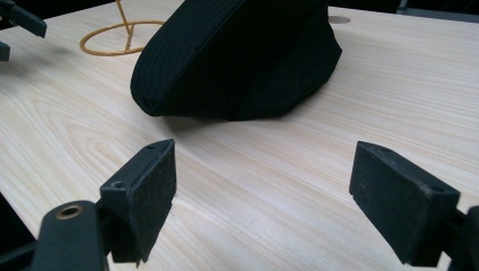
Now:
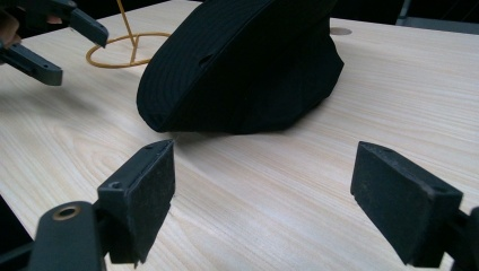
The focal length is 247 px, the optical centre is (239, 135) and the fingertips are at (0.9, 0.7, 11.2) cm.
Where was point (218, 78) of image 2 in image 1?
[213, 61]
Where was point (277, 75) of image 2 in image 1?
[273, 60]
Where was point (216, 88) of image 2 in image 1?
[211, 72]
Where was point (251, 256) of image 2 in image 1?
[246, 240]
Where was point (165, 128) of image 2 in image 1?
[159, 112]
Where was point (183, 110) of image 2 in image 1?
[177, 93]
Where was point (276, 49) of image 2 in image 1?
[272, 32]
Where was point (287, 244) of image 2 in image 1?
[282, 228]
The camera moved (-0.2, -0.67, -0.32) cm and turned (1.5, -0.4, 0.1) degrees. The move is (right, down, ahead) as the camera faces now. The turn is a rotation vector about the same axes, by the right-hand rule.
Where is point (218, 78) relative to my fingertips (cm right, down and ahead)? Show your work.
Same point in image 1: (213, 61)
Lens distortion: small
With the camera's turn undone = (213, 61) rotated by (-1.5, 0.4, -0.1) degrees = (215, 68)
Parallax in y = 68 − 78 = -10 px
Pixels from centre = 68 − 135 = -67 px
Depth = (focal length × move down − pixels from centre × move ahead) ÷ parallax = (247 × (-0.67) − (-67) × (-0.32)) ÷ (-10) = (-165.49 − 21.44) ÷ (-10) = -186.93 ÷ (-10) = 18.7 cm
Right of the camera = (x − centre x) × depth ÷ focal length = (218 − 239) × 18.7 ÷ 247 = -1.6 cm
Down from the camera = (y − centre y) × depth ÷ focal length = (78 − 135) × 18.7 ÷ 247 = -4.3 cm
Offset = (right, down, depth) − fingertips = (-1.6, -4.3, 18.7) − (0.9, 0.7, 11.2) = (-2.5, -5.0, 7.5) cm
If I closed now, would that point be between the fingertips? no
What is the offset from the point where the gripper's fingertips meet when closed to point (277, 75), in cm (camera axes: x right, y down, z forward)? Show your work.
Same point in image 1: (273, 60)
Lens distortion: small
With the camera's turn undone = (273, 60) rotated by (-1.5, 0.4, -0.1) degrees = (274, 67)
Parallax in y = 67 − 75 = -8 px, too small to triangulate
Depth ≈ 23.1 cm
Right of the camera = (x − centre x) × depth ÷ focal length = (277 − 239) × 23.1 ÷ 247 = 3.6 cm
Down from the camera = (y − centre y) × depth ÷ focal length = (75 − 135) × 23.1 ÷ 247 = -5.6 cm
Offset = (right, down, depth) − fingertips = (3.6, -5.6, 23.1) − (0.9, 0.7, 11.2) = (2.7, -6.3, 11.9) cm
If I closed now, would that point be between the fingertips? no
